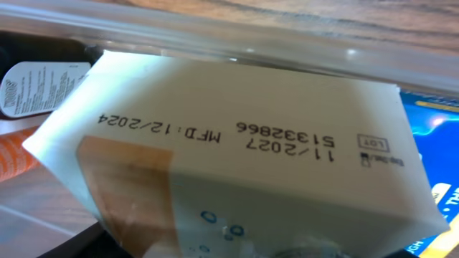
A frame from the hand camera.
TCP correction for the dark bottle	left: 4.4 inches, up: 1.9 inches
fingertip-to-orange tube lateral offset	left: 5.2 inches
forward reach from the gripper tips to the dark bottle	2.9 inches
